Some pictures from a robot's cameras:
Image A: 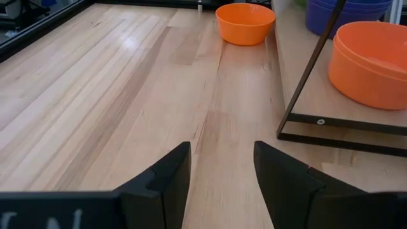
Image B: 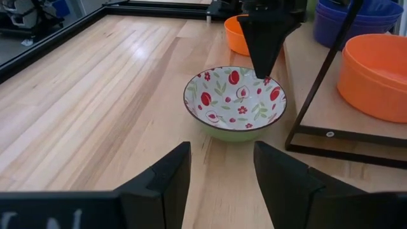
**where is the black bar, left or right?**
right

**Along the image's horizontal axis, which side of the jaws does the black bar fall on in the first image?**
right

